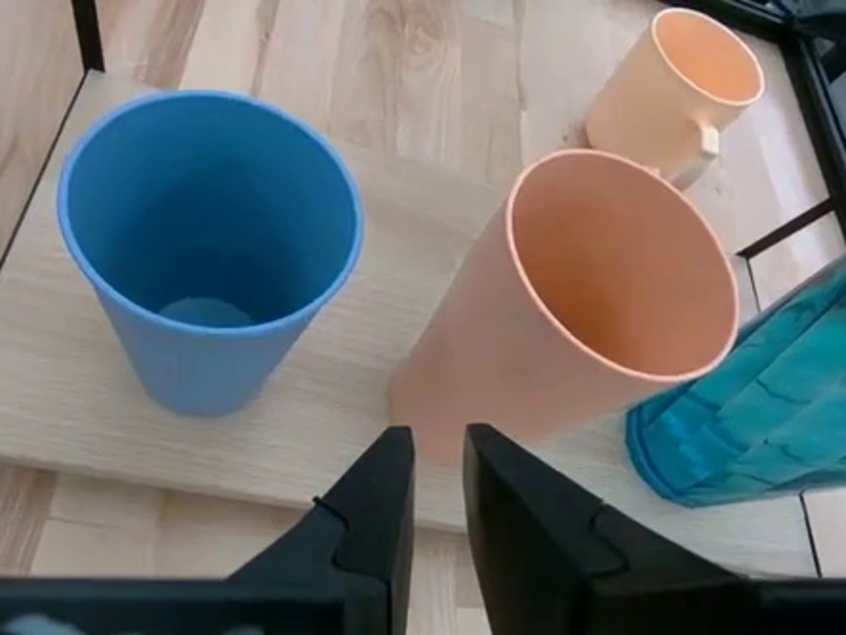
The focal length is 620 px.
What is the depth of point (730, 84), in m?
0.42
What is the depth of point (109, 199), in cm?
18.6
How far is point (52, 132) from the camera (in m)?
0.33
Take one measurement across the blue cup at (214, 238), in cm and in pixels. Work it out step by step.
Real span ≈ 8.0 cm
Edge pixels: (100, 301), (345, 168)
Apparent span = sqrt((345 - 100)^2 + (301 - 168)^2) = 279 px
